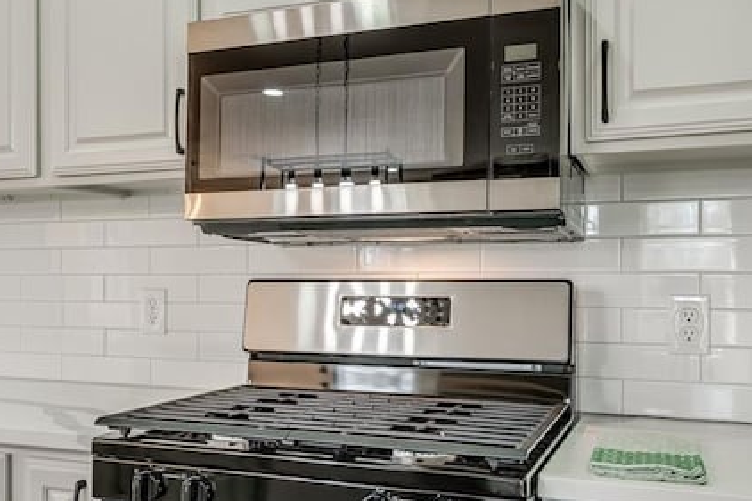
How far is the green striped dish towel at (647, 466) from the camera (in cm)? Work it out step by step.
Endpoints: (588, 460), (705, 469)
Physical size ≈ 17.9 cm
Apparent size = √((705 - 588)² + (469 - 460)²) = 117 px
Focal length ≈ 810 px
Depth = focal length · physical size / apparent size = 810 · 17.9 / 117 = 123.9 cm
